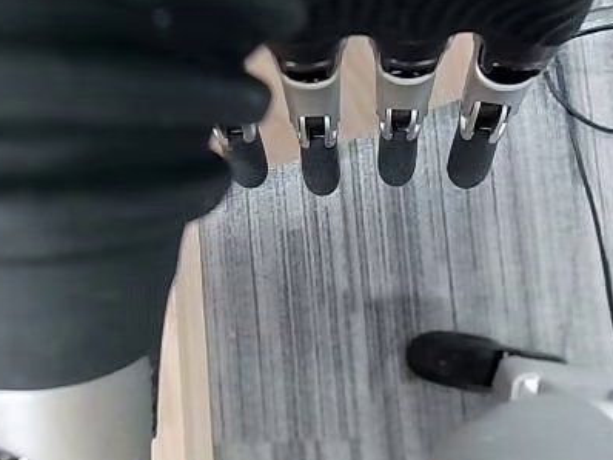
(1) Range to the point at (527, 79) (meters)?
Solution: Maybe 0.13 meters.
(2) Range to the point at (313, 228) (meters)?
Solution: Maybe 0.64 meters.
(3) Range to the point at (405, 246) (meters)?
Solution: Maybe 0.61 meters.
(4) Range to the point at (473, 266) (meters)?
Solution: Maybe 0.58 meters.
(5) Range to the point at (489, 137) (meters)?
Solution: Maybe 0.16 meters.
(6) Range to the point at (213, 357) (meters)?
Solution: Maybe 0.65 meters.
